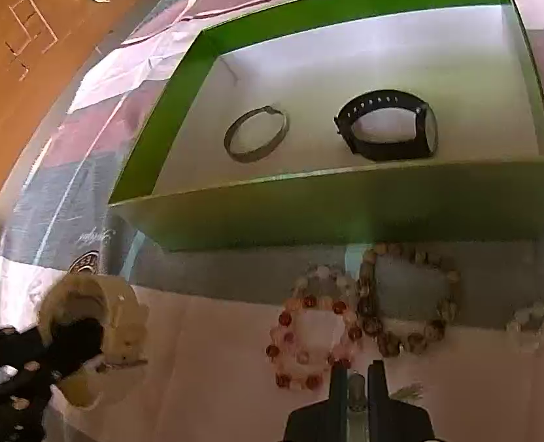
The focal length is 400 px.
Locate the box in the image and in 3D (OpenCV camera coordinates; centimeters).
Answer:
(352,218), at (4.3, -0.1, 21.6)

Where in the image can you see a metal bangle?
[254, 134]

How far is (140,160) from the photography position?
299 mm

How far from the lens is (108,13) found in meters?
0.739

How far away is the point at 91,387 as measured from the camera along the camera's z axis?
184 mm

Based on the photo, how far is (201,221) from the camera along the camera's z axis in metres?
0.260

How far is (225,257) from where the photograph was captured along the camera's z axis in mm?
289

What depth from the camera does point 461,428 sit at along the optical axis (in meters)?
0.161

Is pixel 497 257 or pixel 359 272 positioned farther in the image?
pixel 359 272

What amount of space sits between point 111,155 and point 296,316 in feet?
1.108

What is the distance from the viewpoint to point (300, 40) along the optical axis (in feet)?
1.142

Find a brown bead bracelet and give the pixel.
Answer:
(407,300)

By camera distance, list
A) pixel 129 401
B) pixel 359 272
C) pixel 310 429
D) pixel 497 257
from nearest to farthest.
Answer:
1. pixel 310 429
2. pixel 497 257
3. pixel 359 272
4. pixel 129 401

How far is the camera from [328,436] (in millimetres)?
73

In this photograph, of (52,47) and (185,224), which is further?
(52,47)

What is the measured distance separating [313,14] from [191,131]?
14.7cm

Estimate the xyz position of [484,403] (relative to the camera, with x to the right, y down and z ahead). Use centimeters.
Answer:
(10.1, 8.8, 16.2)

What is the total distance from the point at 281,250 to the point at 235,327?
0.059 metres

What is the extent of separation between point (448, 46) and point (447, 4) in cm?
4.0

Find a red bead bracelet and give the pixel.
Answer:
[310, 340]

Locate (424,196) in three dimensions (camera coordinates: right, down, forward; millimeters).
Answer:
(72, -13, 183)

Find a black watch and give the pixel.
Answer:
(387, 134)
